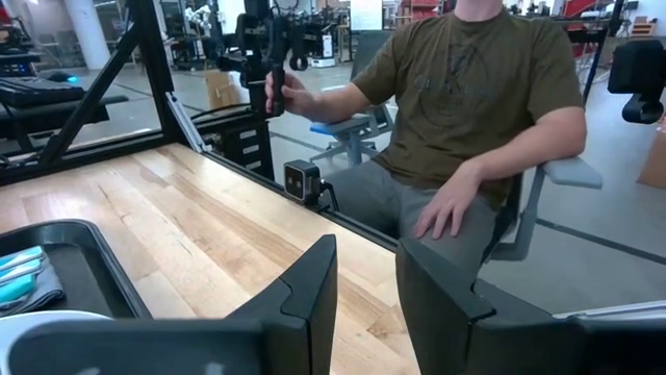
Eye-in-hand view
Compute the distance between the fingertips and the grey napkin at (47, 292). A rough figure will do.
approx. 342mm

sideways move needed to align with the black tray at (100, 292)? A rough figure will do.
234mm to the left

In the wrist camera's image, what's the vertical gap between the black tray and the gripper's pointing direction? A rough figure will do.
143mm down

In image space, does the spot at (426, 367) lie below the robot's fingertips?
yes

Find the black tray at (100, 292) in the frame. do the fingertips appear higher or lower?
higher

